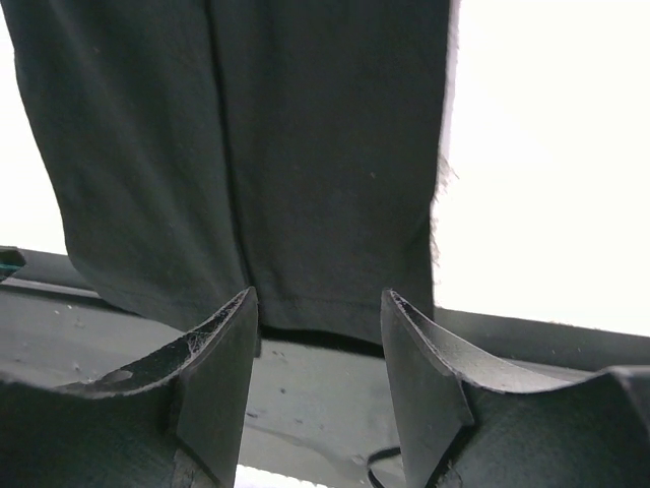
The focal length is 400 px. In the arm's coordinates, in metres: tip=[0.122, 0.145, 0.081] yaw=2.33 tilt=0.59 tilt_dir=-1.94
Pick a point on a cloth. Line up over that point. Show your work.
Cloth: pixel (234, 144)
Going straight down, the gripper lands at: (354, 241)
Offset right in the image ≈ -0.064 m
Offset up in the image ≈ 0.050 m
Image right, in the arm's axes = (cos(yaw), sin(yaw)) = (cos(2.33), sin(2.33)) = (-0.688, 0.725)
Image up, in the arm's axes = (-sin(yaw), cos(yaw)) = (-0.725, -0.688)
Move = offset right × image right + offset up × image up = -0.064 × (-0.688, 0.725) + 0.050 × (-0.725, -0.688) = (0.008, -0.081) m
Goal = tip + move = (0.122, 0.145) + (0.008, -0.081) = (0.130, 0.064) m
Distance to move = √(0.008² + (-0.081)²) = 0.081 m
Lined up to begin with (within 0.02 m)? 0.081 ≥ 0.02, so no
